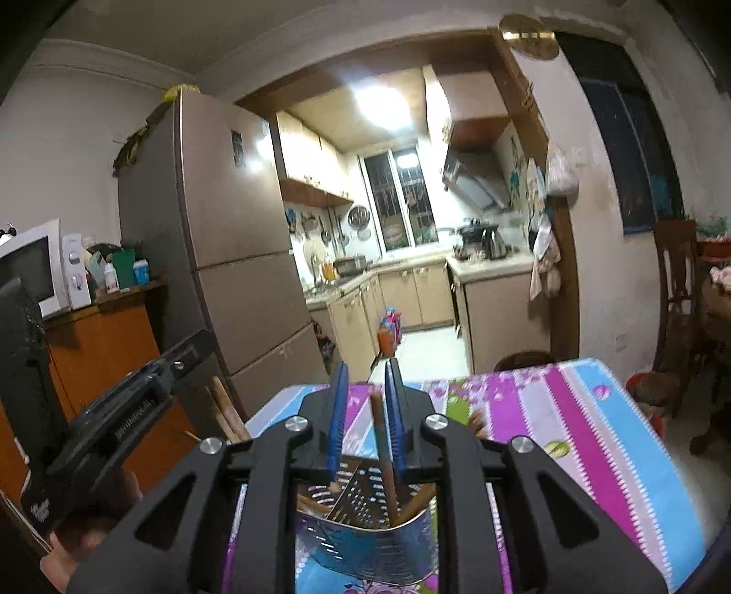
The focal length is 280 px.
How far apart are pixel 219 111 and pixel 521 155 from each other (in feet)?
5.241

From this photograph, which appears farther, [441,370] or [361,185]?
[361,185]

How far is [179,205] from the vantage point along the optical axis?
28.49 inches

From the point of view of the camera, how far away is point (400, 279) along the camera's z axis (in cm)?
305.5

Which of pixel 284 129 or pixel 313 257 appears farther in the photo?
pixel 313 257

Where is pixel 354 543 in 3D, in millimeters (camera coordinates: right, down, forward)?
(-10, 197, 166)

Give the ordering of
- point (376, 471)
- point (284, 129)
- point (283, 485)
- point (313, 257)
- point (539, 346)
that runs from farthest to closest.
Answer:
point (313, 257)
point (284, 129)
point (539, 346)
point (376, 471)
point (283, 485)

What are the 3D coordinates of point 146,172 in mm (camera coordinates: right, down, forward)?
(-876, -518, 761)

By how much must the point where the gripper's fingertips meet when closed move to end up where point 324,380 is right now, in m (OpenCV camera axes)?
(-0.211, 0.349, 1.208)

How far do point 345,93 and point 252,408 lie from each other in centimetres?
230.1

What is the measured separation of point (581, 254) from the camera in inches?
40.97

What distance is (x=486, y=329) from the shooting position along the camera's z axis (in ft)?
5.029

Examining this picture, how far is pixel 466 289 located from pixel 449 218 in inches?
79.48

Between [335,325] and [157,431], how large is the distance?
1.256m

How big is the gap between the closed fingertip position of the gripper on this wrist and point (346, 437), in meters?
0.397

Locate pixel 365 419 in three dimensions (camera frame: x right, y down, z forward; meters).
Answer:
(-0.004, 0.226, 0.510)

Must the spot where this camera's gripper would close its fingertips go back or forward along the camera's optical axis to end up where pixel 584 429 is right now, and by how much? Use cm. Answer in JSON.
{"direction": "forward", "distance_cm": 16.9}

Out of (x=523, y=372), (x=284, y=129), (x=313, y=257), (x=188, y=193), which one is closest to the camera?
(x=523, y=372)

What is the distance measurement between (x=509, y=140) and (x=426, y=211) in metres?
1.937

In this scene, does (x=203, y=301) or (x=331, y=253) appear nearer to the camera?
(x=203, y=301)

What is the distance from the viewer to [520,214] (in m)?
1.714

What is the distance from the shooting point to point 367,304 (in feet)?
8.242

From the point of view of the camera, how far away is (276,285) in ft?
3.641

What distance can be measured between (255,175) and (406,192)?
2.646 metres

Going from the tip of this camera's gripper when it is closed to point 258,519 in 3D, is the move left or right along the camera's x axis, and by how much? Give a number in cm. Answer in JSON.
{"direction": "left", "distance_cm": 2.4}

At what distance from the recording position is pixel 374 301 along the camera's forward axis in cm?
278.9

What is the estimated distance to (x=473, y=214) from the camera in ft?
9.970
